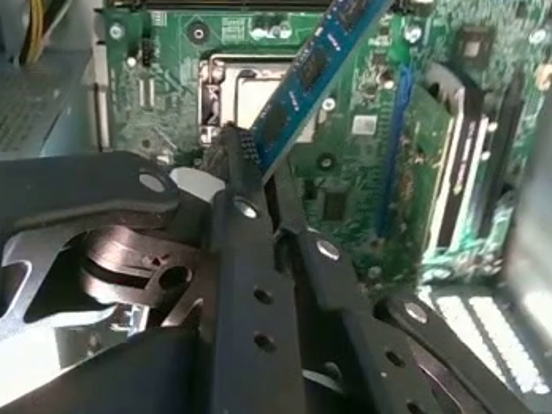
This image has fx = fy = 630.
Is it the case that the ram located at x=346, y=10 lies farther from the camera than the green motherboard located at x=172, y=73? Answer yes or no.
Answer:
no
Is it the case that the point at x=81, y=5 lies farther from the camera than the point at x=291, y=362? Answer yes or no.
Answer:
yes
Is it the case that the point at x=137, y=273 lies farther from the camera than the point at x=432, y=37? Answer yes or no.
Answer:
no
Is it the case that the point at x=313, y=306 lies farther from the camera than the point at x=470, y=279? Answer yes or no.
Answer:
no
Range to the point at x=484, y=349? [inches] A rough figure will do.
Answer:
15
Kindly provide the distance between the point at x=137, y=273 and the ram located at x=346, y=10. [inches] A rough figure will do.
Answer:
3
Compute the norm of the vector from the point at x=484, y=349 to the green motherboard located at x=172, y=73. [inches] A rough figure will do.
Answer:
9
